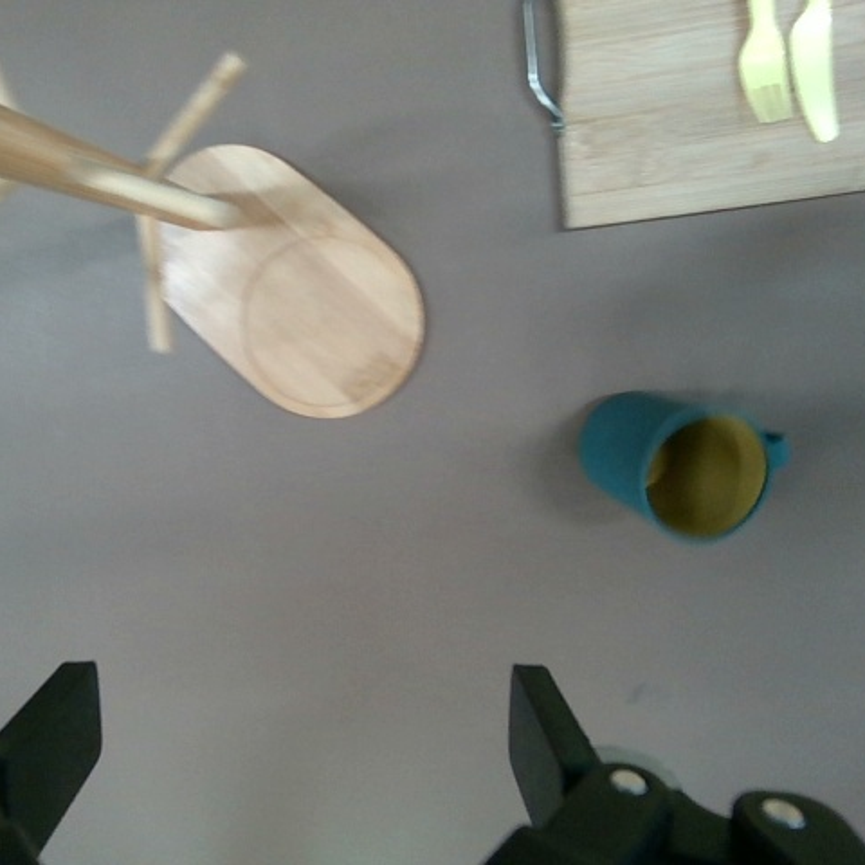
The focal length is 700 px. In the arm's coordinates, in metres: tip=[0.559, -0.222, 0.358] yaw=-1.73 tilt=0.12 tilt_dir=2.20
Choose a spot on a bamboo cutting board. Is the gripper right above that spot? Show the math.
Bamboo cutting board: pixel (664, 139)
Spot straight below the gripper: (377, 437)
Gap right in the image ≈ 0.190 m
Gap up in the image ≈ 0.199 m
Image right, in the arm's axes = (cos(yaw), sin(yaw)) = (cos(-1.73), sin(-1.73)) = (-0.159, -0.987)
Image up, in the arm's axes = (-sin(yaw), cos(yaw)) = (0.987, -0.159)
Move = gap right × image right + gap up × image up = 0.190 × (-0.159, -0.987) + 0.199 × (0.987, -0.159) = (0.166, -0.219) m
Goal = tip + move = (0.559, -0.222) + (0.166, -0.219) = (0.725, -0.441) m
Distance to move = √(0.166² + (-0.219)²) = 0.275 m
Lined up (within 0.02 m)? 0.275 ≥ 0.02, so no
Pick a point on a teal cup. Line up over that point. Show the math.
Teal cup: pixel (653, 446)
Spot straight below the gripper: (377, 437)
Gap right in the image ≈ 0.165 m
Gap up in the image ≈ 0.012 m
Image right, in the arm's axes = (cos(yaw), sin(yaw)) = (cos(-1.73), sin(-1.73)) = (-0.159, -0.987)
Image up, in the arm's axes = (-sin(yaw), cos(yaw)) = (0.987, -0.159)
Move = gap right × image right + gap up × image up = 0.165 × (-0.159, -0.987) + 0.012 × (0.987, -0.159) = (-0.014, -0.165) m
Goal = tip + move = (0.559, -0.222) + (-0.014, -0.165) = (0.545, -0.387) m
Distance to move = √((-0.014)² + (-0.165)²) = 0.166 m
Lined up to begin with (within 0.02 m)? 0.166 ≥ 0.02, so no
